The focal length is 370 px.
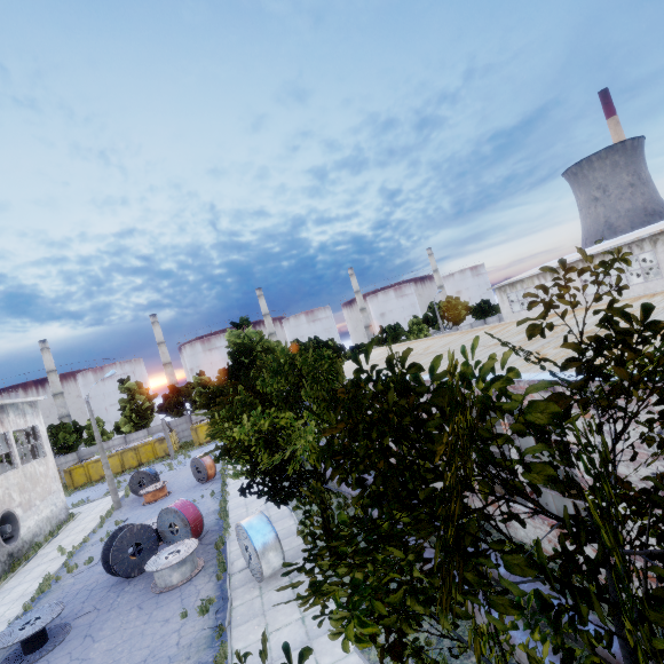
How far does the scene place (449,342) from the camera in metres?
18.3

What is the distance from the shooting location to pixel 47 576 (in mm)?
17745

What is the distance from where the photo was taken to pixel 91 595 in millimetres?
15107

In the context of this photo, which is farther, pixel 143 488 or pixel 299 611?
pixel 143 488

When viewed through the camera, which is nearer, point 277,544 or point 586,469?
point 586,469

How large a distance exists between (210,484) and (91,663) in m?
15.6

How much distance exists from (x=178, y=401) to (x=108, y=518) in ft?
98.6

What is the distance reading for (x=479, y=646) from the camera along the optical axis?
126 inches

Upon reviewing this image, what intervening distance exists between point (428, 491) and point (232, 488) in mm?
24360

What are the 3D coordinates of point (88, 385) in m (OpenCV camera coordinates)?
(-50.59, 11.32, 75.48)

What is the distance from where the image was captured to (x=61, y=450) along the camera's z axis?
49491 mm

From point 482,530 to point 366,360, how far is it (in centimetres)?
149

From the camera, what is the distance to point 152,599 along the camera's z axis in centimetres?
1342

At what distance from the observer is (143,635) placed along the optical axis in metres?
11.4

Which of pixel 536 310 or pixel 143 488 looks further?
pixel 536 310

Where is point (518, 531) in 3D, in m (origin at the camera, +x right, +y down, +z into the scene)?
(5.46, 5.90, 10.68)

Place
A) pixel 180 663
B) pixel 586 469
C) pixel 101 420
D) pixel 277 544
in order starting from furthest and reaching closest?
1. pixel 101 420
2. pixel 277 544
3. pixel 180 663
4. pixel 586 469

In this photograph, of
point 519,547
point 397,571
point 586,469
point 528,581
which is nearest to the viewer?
point 586,469

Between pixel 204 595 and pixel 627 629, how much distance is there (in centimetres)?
1513

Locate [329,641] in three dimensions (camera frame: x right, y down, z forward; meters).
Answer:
(-0.07, 7.82, 9.04)

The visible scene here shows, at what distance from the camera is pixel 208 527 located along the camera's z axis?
18.7 m

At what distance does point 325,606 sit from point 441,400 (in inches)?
124

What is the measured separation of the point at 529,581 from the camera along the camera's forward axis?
2750 millimetres
